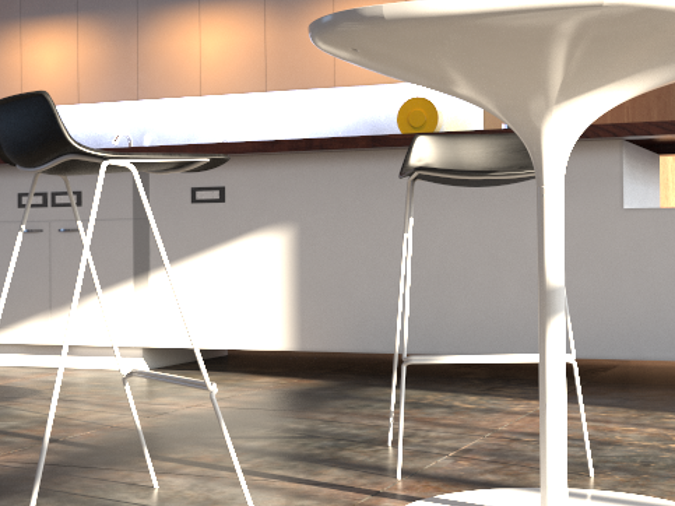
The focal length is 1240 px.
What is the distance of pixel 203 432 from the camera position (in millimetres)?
3583

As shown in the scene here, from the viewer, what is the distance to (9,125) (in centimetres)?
238

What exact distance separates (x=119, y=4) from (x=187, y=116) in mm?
898

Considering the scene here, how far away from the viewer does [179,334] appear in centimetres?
526

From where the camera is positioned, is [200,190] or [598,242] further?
[200,190]

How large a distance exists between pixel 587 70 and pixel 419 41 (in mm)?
303

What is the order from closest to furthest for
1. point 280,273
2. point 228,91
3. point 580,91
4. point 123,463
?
point 580,91 → point 123,463 → point 280,273 → point 228,91

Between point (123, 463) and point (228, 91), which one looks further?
point (228, 91)

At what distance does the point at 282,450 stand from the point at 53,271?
2.55 metres

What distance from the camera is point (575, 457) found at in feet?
10.2

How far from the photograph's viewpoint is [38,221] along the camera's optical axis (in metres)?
5.53

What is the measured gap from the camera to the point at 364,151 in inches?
194

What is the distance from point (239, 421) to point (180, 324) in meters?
1.51

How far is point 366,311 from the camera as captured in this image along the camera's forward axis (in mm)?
4923

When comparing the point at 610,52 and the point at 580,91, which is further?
the point at 580,91

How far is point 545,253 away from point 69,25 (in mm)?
6844

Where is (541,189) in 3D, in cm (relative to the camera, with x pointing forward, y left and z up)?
(237, -39, 12)

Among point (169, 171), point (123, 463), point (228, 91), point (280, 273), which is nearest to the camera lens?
point (169, 171)

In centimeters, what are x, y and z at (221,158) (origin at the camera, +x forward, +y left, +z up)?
(245, 23, 19)

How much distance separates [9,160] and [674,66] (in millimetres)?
1332

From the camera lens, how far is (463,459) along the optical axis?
10.2 feet

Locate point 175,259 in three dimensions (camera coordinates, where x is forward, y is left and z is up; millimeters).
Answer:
(5260, 690, -26)

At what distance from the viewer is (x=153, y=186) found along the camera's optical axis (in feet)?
17.4
